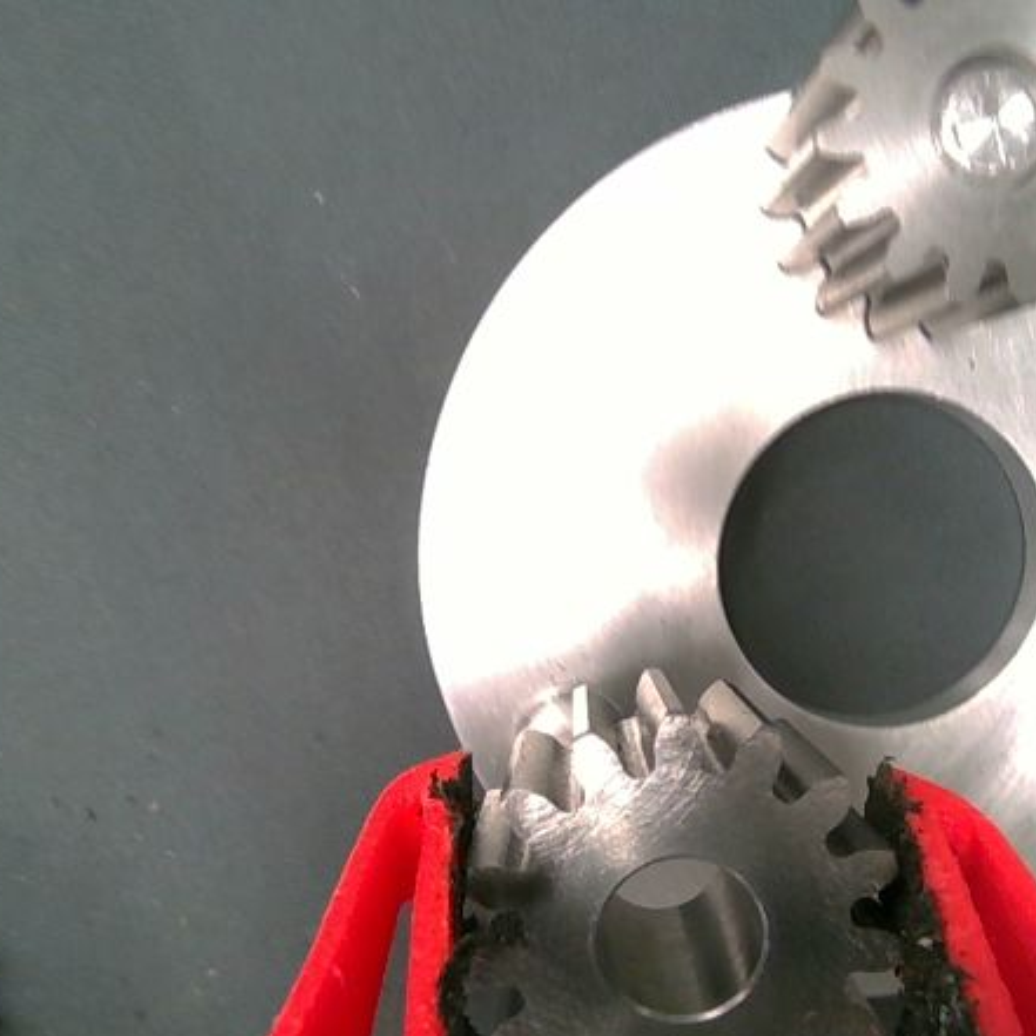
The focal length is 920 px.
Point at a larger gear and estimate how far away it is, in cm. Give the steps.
Pixel: (694, 992)
Edges: (480, 899), (865, 899)
Apparent size = 865 − 480 = 385 px
True size ≈ 3.4 cm
Depth = focal length × true size / apparent size = 920 × 3.4 / 385 = 8.1 cm
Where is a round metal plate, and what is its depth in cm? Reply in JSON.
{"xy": [647, 351], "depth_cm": 13.0}
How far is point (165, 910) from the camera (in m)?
0.143
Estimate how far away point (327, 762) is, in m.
0.141
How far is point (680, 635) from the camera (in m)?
0.135
